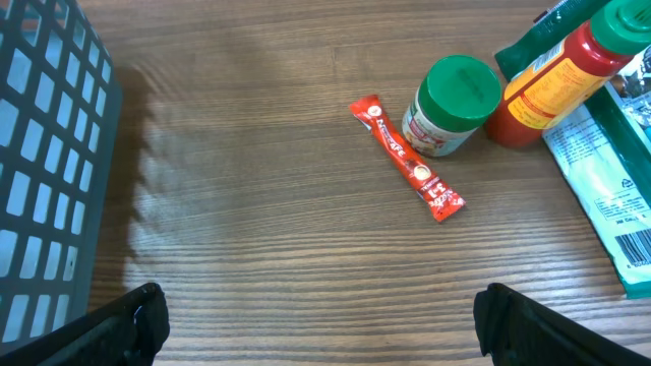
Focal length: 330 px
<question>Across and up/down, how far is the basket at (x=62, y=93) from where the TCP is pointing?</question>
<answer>19.8 centimetres left and 2.6 centimetres up.</answer>
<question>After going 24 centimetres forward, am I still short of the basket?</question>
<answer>no</answer>
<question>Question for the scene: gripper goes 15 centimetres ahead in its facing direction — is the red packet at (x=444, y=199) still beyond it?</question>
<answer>yes</answer>
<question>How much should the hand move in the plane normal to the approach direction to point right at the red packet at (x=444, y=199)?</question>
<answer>Shift 11.6 centimetres right and 8.4 centimetres down.</answer>
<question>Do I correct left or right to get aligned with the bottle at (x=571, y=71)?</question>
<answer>Hmm, right.</answer>
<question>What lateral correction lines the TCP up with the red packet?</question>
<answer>I'd say 11.6 centimetres right.</answer>
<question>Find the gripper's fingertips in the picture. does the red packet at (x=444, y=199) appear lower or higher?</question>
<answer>In the picture, the red packet at (x=444, y=199) appears higher than the gripper's fingertips.</answer>
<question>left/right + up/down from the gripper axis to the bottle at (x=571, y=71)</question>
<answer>It's 19.2 centimetres right and 3.9 centimetres up.</answer>
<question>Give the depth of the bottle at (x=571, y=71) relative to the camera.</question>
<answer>Estimated at 25.5 centimetres.</answer>
